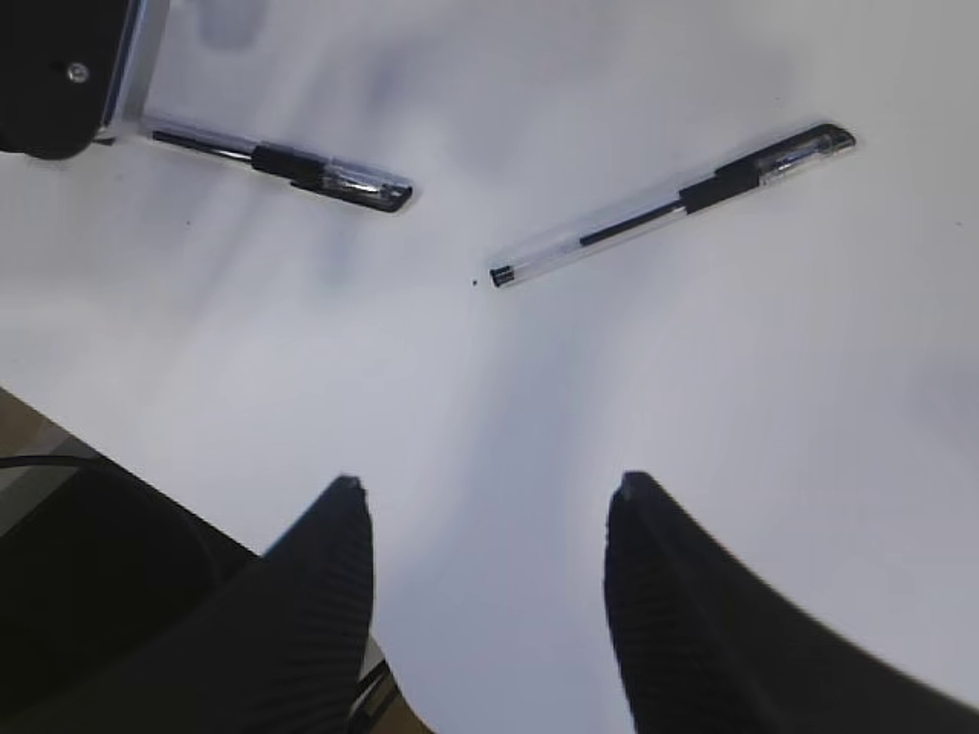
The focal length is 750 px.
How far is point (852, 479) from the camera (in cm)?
31.1
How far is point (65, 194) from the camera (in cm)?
33.5
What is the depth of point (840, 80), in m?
0.298
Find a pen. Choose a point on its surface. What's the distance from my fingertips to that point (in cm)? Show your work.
Where the fingertips would meet: pixel (485, 496), depth ~ 12.1 cm
Pen: pixel (790, 156), depth ~ 29.7 cm
Forward = object depth - fingertip depth = 29.7 - 12.1 = 17.6 cm
Right of the fingertips ~ 11.8 cm
Down from the fingertips ~ -9.7 cm
Distance = sqrt(forward**2 + right**2 + down**2) = sqrt(17.6**2 + 11.8**2 + (-9.7)**2) = 23.3 cm
